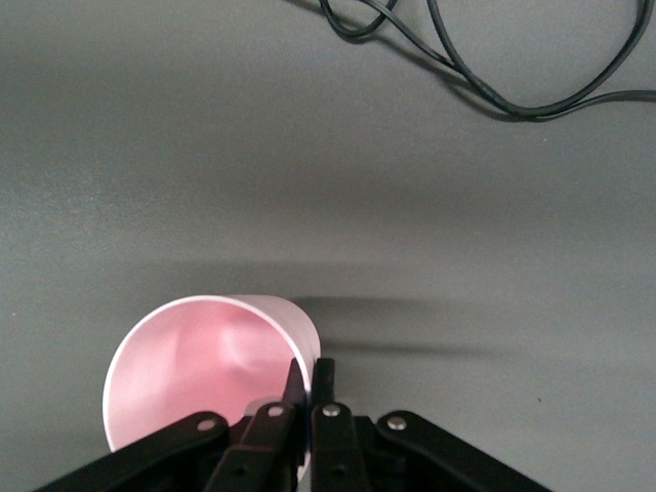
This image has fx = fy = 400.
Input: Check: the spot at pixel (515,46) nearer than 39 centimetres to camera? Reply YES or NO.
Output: YES
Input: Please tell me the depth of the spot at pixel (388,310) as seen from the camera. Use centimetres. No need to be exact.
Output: 23
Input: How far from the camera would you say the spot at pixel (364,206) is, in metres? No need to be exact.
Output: 0.23
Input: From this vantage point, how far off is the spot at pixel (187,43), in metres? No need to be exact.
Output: 0.23
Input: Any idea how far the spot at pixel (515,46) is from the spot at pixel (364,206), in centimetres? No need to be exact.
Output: 13
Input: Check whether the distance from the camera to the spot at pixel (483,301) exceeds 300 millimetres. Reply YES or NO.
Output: NO
